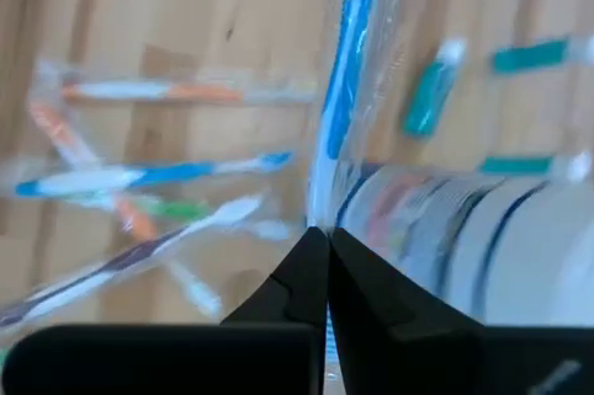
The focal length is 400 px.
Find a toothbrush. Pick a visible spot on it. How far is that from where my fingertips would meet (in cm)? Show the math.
Where the fingertips would meet: at (326, 243), depth ~ 10.9 cm
Toothbrush: at (117, 177), depth ~ 26.7 cm
Forward = object depth - fingertip depth = 26.7 - 10.9 = 15.8 cm
Right of the fingertips ~ -12.4 cm
Down from the fingertips ~ -1.7 cm
Distance = sqrt(forward**2 + right**2 + down**2) = sqrt(15.8**2 + (-12.4)**2 + (-1.7)**2) = 20.2 cm
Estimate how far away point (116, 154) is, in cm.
26.7
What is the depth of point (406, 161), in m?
0.377
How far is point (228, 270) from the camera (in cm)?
31.1
